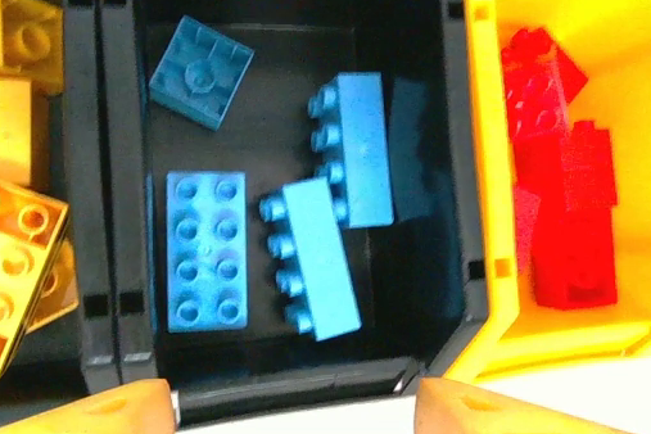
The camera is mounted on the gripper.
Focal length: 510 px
- the small blue brick at (203, 200) offset from the jaw tips along pointing direction: 11.8 centimetres
- Euclidean distance to the yellow bin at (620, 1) from fingertips: 23.6 centimetres
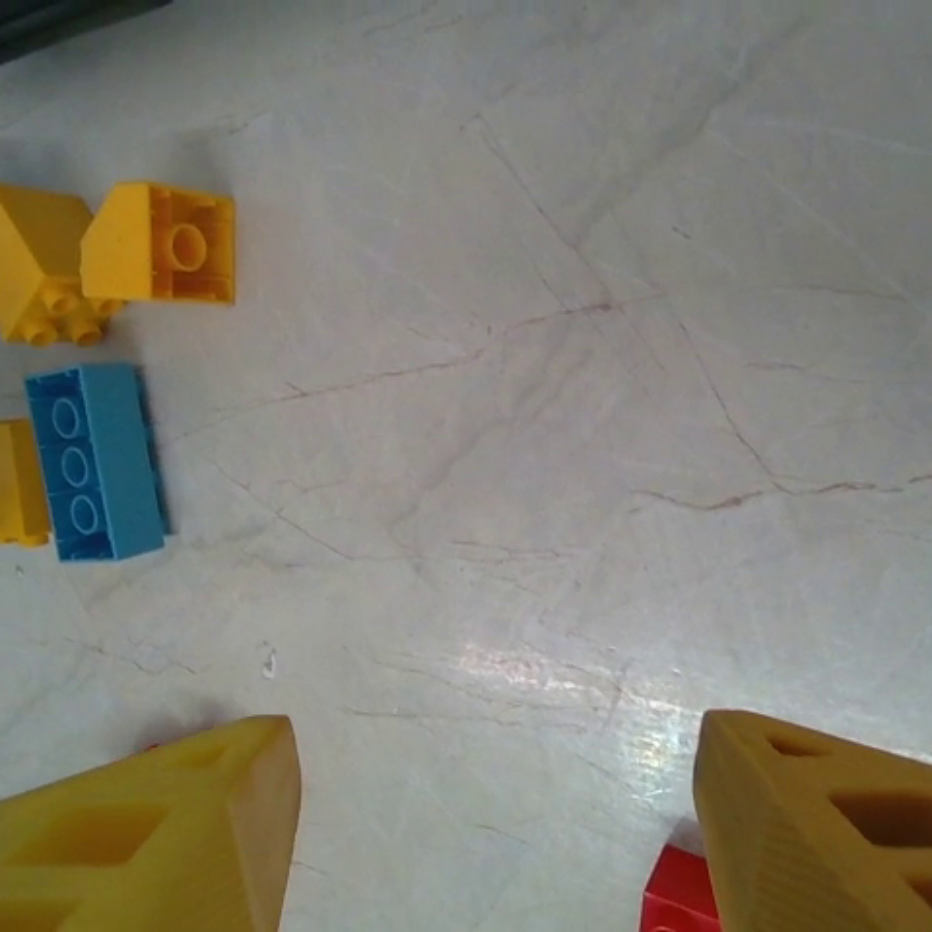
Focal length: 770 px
- the yellow brick at (18, 243) offset from the jaw tips along pointing direction: 16.9 centimetres
- Euclidean distance to the yellow lego at (156, 243) from fingertips: 17.7 centimetres
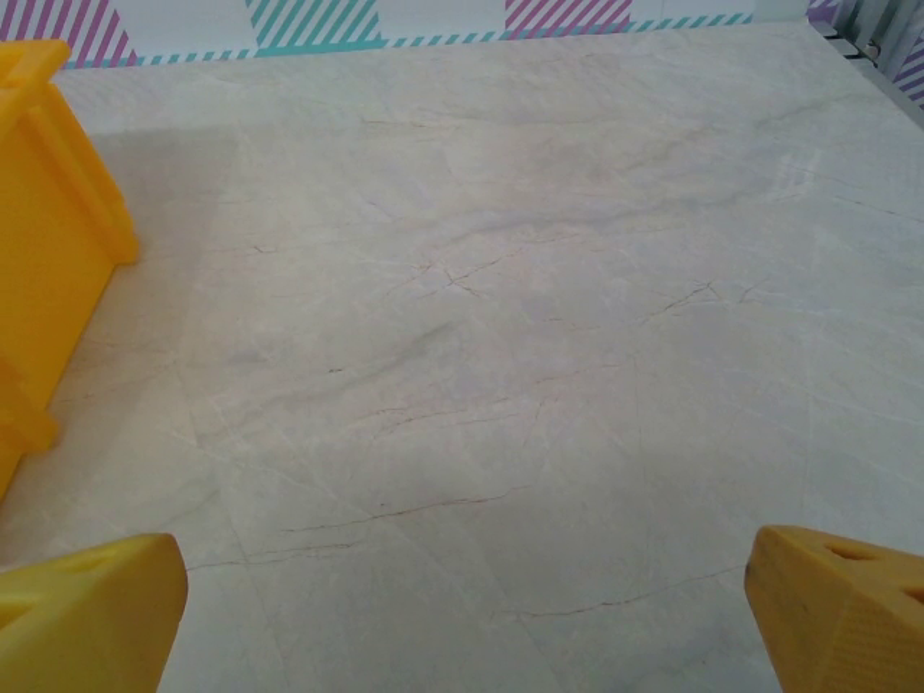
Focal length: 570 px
- the yellow-orange bin at (65, 223) offset from the jaw tips along pointing direction: 13.4 centimetres
